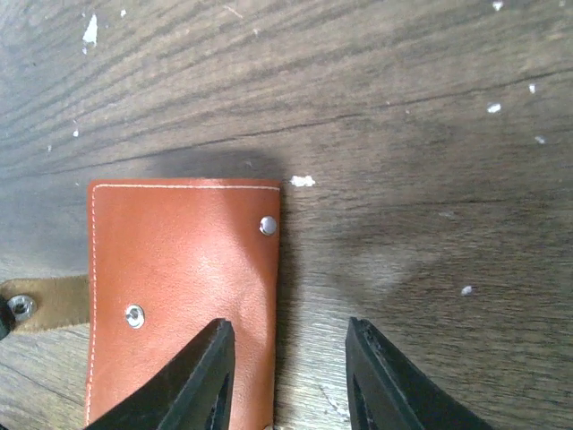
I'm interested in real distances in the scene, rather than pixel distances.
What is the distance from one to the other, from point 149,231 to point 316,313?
0.219 ft

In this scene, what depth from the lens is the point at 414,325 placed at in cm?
10.3

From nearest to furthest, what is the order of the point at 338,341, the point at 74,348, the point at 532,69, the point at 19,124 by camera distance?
1. the point at 532,69
2. the point at 338,341
3. the point at 74,348
4. the point at 19,124

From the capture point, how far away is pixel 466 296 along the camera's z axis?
0.316ft

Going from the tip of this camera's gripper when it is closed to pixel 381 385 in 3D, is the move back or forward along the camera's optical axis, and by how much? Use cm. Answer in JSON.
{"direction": "back", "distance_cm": 2.8}

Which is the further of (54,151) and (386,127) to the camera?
(54,151)

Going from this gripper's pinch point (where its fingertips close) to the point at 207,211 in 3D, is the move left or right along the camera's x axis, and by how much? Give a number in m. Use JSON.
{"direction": "left", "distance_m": 0.027}

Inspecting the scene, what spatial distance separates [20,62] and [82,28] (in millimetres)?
84

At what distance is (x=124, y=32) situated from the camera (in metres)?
0.182

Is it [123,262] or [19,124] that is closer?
[123,262]

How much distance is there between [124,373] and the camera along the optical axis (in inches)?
5.22

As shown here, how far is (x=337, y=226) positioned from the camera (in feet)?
0.384

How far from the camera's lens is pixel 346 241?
0.115 metres

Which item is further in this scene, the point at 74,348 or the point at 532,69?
the point at 74,348

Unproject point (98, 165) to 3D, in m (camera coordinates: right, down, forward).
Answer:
(-0.103, -0.028, 0.193)

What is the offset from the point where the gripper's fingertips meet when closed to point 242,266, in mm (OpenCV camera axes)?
(-16, -17, 20)

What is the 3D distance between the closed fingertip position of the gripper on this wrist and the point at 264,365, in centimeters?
2.8

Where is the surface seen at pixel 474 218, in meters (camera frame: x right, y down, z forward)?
(0.052, 0.001, 0.095)

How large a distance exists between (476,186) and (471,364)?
0.049 meters

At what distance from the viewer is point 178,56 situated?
0.160 m

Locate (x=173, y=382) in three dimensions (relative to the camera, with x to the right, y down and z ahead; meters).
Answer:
(-0.020, 0.030, 0.061)

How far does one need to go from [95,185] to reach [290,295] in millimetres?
88

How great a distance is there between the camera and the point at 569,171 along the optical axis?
0.084m

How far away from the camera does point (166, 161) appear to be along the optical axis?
16.3 centimetres

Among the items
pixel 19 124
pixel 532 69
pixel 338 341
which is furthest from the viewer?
pixel 19 124

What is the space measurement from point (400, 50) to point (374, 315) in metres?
0.083
